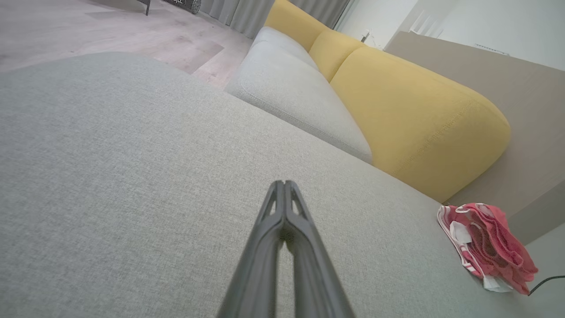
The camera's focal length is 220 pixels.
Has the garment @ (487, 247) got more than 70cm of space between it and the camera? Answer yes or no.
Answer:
No
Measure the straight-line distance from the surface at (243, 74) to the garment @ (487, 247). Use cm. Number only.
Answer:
76.2
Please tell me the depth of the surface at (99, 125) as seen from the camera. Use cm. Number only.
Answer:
22.2
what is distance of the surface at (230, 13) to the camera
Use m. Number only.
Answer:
3.124
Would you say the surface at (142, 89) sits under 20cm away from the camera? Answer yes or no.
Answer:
No
